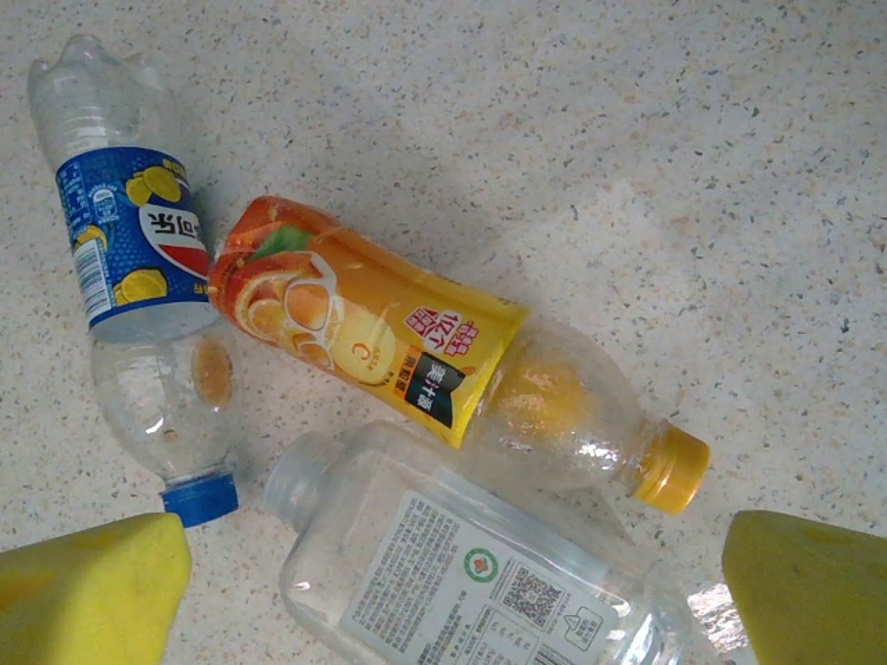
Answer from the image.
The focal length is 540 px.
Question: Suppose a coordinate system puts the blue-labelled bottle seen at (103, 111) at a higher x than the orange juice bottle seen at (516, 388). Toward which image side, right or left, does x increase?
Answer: left

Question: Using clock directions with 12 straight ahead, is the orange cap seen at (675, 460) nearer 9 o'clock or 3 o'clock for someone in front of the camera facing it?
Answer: 9 o'clock

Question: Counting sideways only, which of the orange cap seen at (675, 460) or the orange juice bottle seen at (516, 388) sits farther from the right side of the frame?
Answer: the orange juice bottle

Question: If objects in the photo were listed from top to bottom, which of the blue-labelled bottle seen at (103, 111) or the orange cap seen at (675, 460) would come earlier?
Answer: the blue-labelled bottle

